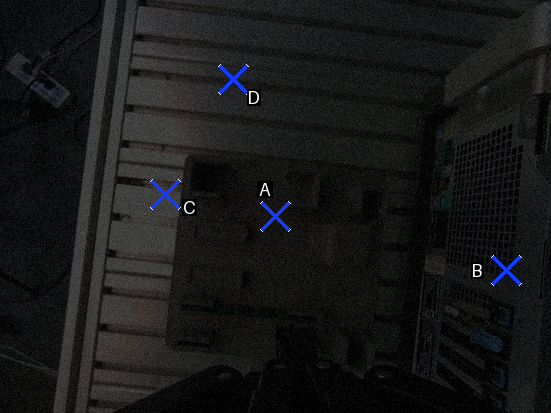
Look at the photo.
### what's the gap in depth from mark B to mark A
Around 12.8 cm deeper.

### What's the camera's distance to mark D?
Its depth is about 37.3 cm.

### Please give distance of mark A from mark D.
About 15.7 cm apart.

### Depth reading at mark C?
The camera is 36.8 cm from mark C.

